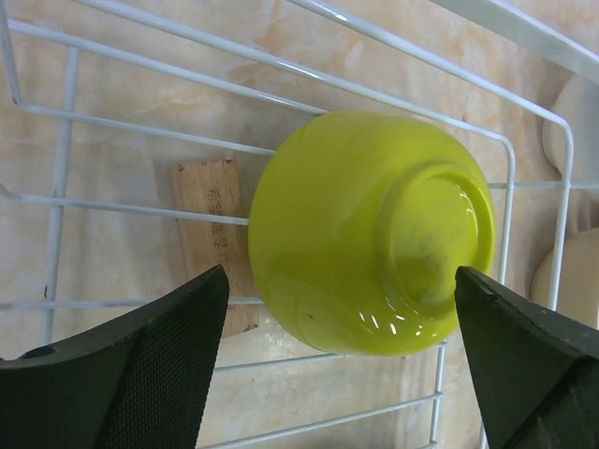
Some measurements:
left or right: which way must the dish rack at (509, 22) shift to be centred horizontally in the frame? Left.
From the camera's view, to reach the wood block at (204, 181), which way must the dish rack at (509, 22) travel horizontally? Left.
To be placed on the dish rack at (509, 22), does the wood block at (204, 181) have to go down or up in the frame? Up.
